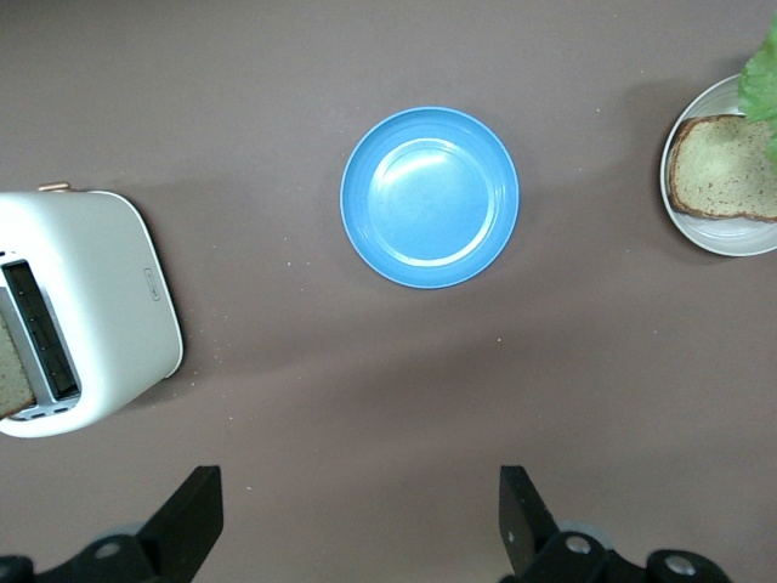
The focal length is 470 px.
Q: Could you tell me the side and height adjustment to line the gripper up with the blue plate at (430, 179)? Give it in m. Digits only. Use signs: + is left and up.
A: (-0.053, 0.162)
Q: What is the Euclidean distance from the gripper fingertips to the toaster? Give it in m. Digits only.
A: 0.366
Q: Along the gripper's pointing direction, how far is the fingertip plane from the blue plate? Give it in m. Digits only.
A: 0.386
